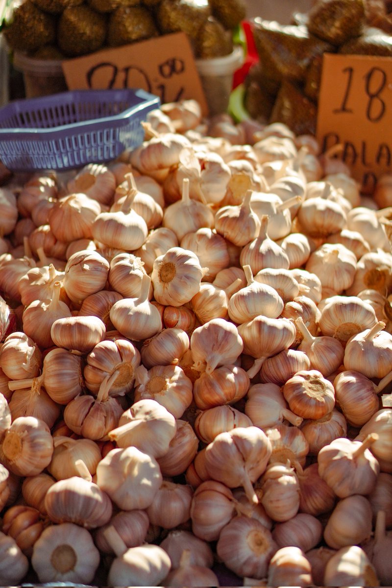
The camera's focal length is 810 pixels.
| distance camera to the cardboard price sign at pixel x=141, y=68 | 105.9 cm. |
